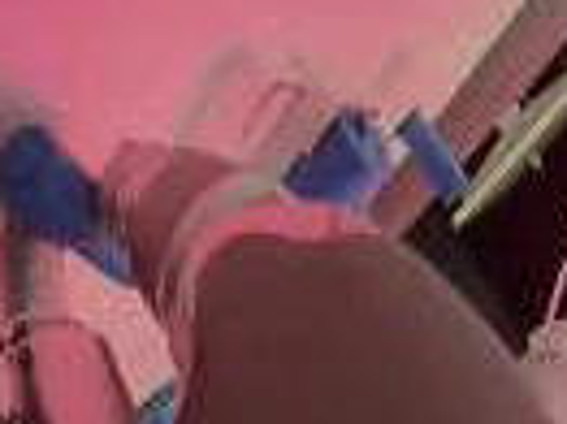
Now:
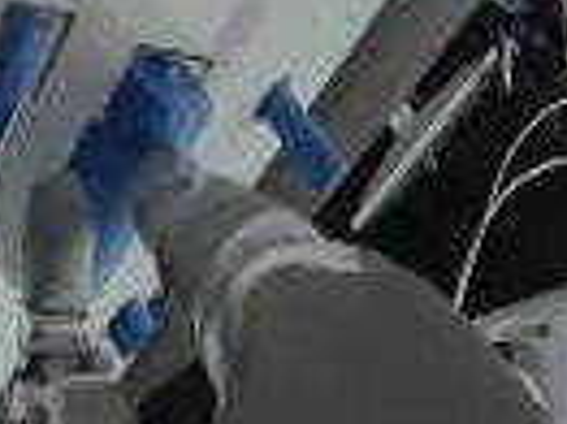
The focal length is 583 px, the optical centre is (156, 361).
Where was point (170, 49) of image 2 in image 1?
[359, 108]
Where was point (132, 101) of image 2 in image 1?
[334, 146]
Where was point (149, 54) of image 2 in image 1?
[346, 112]
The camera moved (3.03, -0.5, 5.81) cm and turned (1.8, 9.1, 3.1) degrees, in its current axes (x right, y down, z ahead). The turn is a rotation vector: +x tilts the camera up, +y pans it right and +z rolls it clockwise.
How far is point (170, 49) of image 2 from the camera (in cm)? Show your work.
Same point in image 1: (359, 108)
Lens distortion: too large to triangulate
Depth ≈ 12.8 cm
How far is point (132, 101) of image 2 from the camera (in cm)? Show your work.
Same point in image 1: (334, 146)
Lens distortion: too large to triangulate
Depth ≈ 12.4 cm
